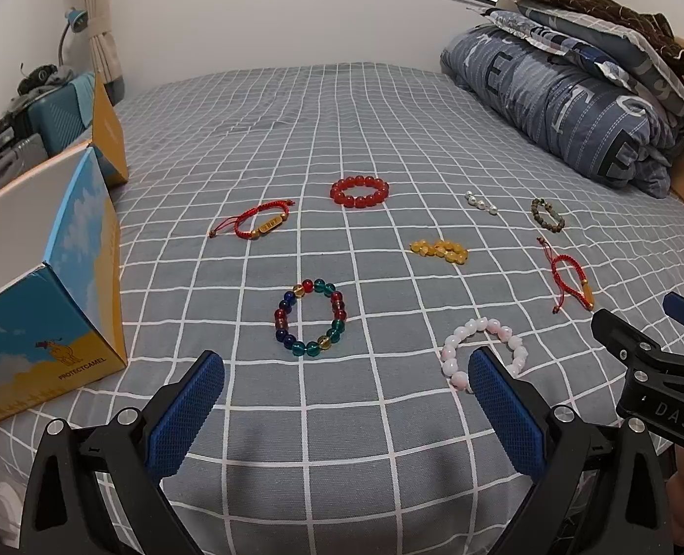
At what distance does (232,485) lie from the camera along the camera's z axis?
13.8 cm

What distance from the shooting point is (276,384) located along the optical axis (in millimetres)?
191

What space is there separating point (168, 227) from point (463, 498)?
38.4 cm

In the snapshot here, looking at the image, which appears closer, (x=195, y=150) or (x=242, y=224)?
(x=242, y=224)

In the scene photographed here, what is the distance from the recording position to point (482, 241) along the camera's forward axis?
309 mm

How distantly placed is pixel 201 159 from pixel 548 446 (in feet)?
1.924

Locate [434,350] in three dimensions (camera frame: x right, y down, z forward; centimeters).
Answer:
(6.9, 5.5, 21.4)

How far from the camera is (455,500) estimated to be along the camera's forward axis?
13.1 cm

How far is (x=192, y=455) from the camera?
14.9 cm

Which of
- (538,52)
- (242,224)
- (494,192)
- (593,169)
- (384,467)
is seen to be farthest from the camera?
(538,52)

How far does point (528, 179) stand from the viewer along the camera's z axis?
0.440 m

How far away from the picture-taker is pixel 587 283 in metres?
0.263

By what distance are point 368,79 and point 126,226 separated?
932 mm

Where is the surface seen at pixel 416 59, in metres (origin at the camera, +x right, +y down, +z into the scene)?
(0.308, -0.909, 0.990)

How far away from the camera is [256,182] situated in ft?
1.307

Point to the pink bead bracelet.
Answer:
[449, 353]

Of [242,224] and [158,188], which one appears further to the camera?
[158,188]

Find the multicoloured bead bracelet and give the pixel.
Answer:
(311, 320)

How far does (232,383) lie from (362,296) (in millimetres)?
126

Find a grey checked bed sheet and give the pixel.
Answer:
(348,111)
